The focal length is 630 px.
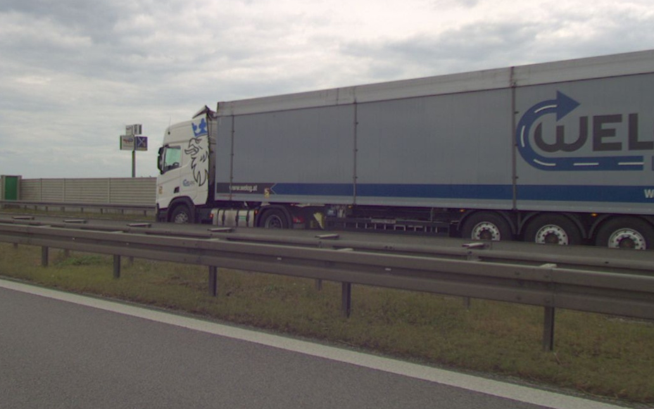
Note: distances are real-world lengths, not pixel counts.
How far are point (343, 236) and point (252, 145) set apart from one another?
9480 millimetres

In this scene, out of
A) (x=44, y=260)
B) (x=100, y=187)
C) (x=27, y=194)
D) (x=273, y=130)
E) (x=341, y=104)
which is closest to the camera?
(x=44, y=260)

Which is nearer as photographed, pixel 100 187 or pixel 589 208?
pixel 589 208

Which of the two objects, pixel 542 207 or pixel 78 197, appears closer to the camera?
pixel 542 207

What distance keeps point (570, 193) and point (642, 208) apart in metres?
1.21

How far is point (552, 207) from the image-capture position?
12.9m

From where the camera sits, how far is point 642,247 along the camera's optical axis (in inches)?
260

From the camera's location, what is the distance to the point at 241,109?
59.2 feet

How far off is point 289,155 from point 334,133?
150 cm

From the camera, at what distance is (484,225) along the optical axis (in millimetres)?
16324

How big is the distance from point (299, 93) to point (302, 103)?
1.11 ft

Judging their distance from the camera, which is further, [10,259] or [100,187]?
[100,187]

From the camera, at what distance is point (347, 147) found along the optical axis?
51.2 feet

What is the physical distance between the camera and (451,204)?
14104 millimetres

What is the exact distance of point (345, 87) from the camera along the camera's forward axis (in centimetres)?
1570

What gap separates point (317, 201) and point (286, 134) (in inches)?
79.0

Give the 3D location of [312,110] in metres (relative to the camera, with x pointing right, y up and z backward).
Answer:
(-0.40, 2.37, -16.25)

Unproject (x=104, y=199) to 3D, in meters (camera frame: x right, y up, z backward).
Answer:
(-13.42, 0.32, -36.79)

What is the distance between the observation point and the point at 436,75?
14280 mm

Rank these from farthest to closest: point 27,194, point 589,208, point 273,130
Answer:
point 27,194
point 273,130
point 589,208

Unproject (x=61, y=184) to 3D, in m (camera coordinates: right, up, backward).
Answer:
(-17.34, 1.25, -39.58)

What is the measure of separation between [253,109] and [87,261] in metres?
7.59

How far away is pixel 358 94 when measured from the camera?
1544cm
